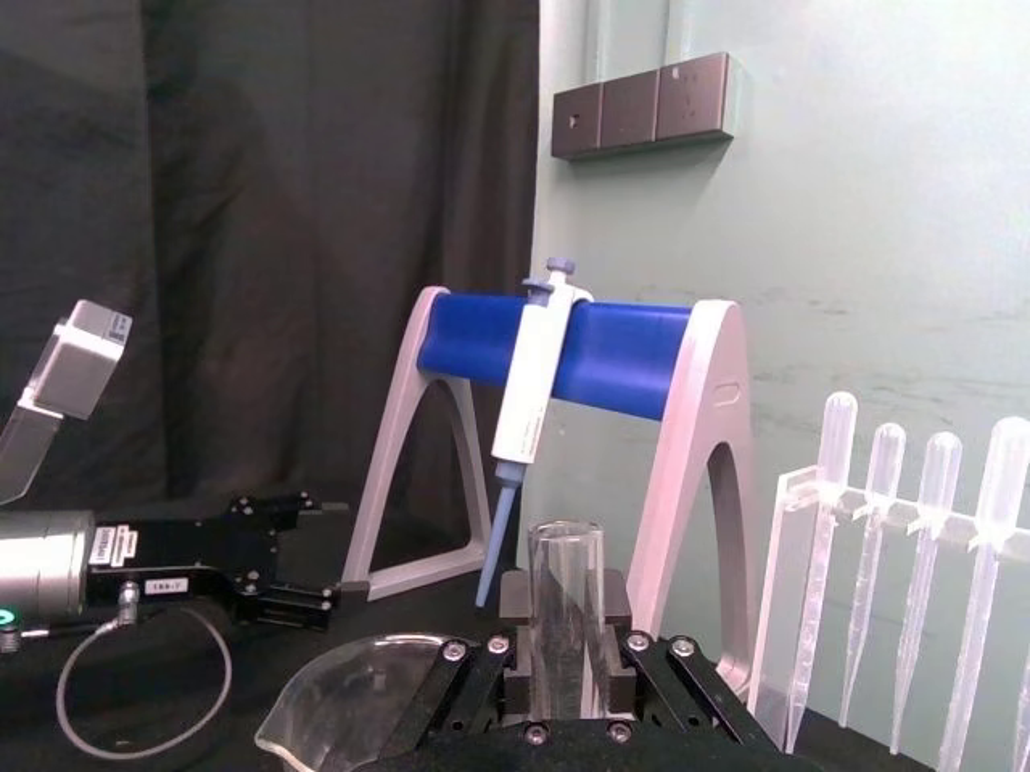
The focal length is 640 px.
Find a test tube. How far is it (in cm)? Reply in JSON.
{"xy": [567, 550], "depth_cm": 14.0}
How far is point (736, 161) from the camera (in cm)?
74.8
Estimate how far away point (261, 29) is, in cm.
73.8
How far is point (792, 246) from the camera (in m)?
0.708
